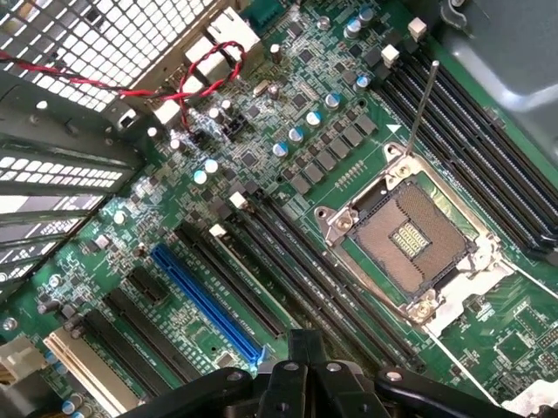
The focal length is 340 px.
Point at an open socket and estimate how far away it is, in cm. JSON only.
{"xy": [410, 236], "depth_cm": 20.6}
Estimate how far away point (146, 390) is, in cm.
20.8
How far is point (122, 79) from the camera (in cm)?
16.4
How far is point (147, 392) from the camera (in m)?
0.207
